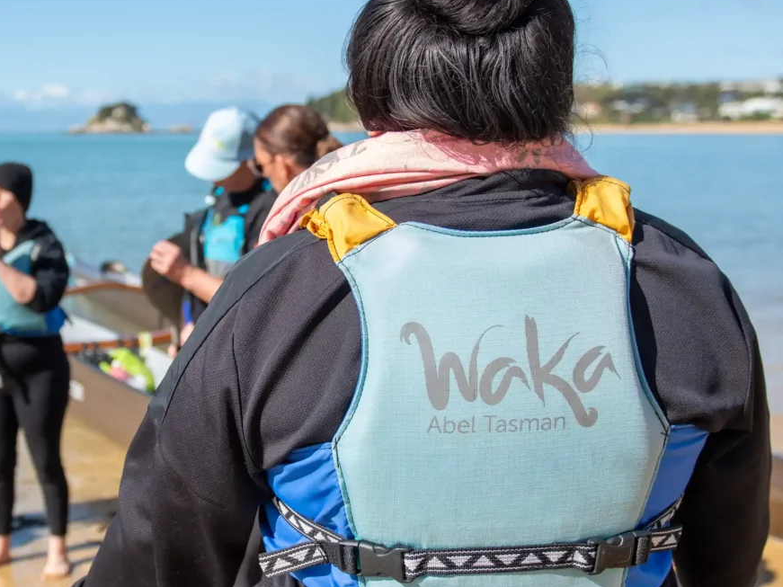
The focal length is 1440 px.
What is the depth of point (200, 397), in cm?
127.0
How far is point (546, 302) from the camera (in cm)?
123.7
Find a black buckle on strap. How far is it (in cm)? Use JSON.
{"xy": [369, 559], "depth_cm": 124.7}
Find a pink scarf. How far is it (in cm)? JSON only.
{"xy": [410, 170], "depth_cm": 126.5}
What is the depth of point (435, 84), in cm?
126.0
